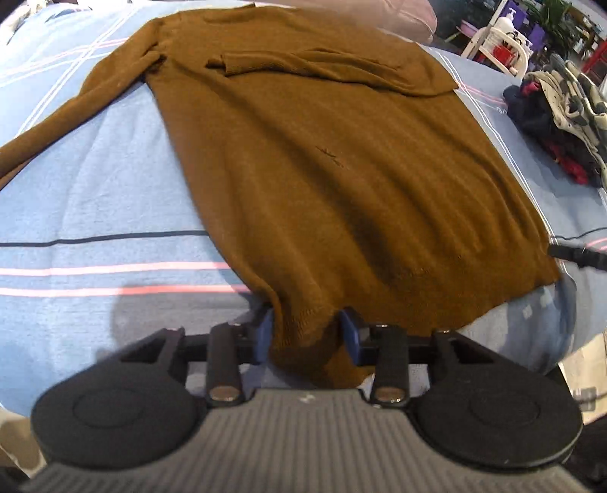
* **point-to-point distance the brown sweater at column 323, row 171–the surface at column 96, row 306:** 17.0 centimetres.
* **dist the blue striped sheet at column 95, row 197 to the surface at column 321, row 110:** 19.8 centimetres.
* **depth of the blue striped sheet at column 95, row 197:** 14.7 centimetres.
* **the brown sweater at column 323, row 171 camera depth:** 19.5 centimetres.
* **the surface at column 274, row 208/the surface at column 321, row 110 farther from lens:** The surface at column 321, row 110.
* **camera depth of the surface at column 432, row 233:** 19.7 centimetres.
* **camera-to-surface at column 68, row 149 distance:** 15.6 centimetres.
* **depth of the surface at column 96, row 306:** 12.8 centimetres.
